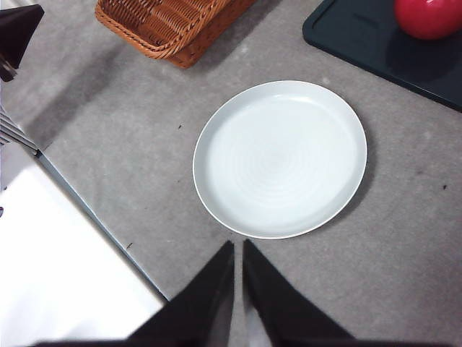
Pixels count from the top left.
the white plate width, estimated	18 cm
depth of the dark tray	39 cm
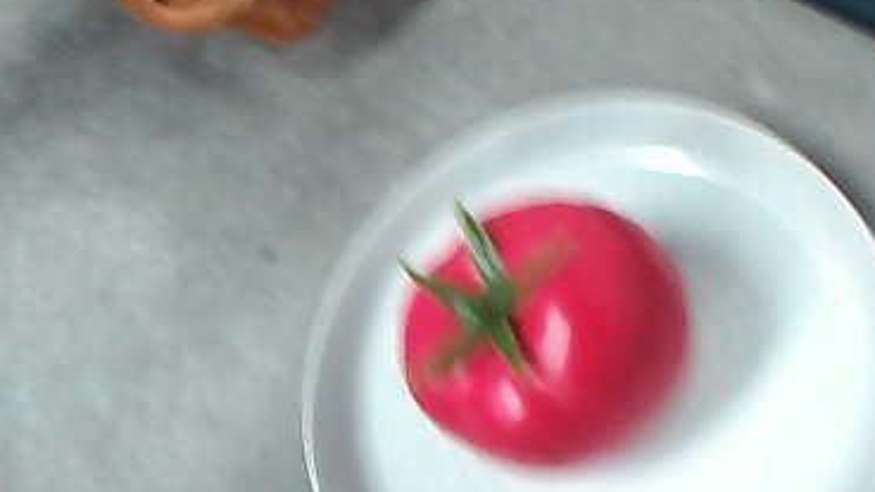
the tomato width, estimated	8 cm
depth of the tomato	28 cm
